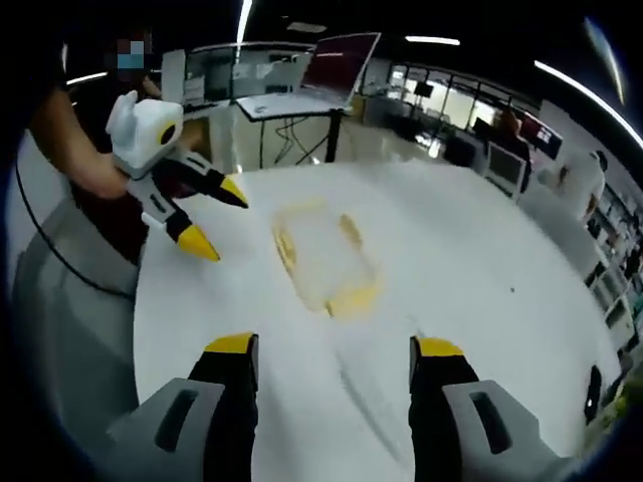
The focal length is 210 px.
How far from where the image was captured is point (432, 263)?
0.314 m

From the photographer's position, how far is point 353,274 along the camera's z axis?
27.9cm

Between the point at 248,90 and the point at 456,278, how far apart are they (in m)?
5.375

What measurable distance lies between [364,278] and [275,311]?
0.121 m

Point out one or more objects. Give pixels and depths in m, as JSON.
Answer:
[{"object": "short-end latch", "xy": [352, 299], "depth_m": 0.249}, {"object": "container", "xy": [324, 255], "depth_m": 0.297}]

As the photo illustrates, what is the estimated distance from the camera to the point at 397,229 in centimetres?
36.7

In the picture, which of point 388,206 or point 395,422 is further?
point 388,206

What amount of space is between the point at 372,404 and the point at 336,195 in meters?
0.364

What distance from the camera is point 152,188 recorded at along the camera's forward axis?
0.155 meters

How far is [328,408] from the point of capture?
0.156 m

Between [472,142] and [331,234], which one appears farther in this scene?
[472,142]

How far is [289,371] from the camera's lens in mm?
179

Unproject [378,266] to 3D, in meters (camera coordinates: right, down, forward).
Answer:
(0.068, 0.031, 0.295)

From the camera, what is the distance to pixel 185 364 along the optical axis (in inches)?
6.19

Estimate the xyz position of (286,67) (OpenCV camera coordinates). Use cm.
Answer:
(-99.4, -403.8, 354.5)

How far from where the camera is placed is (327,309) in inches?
9.33

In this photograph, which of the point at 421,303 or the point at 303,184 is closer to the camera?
the point at 421,303

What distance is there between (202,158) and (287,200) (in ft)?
0.618
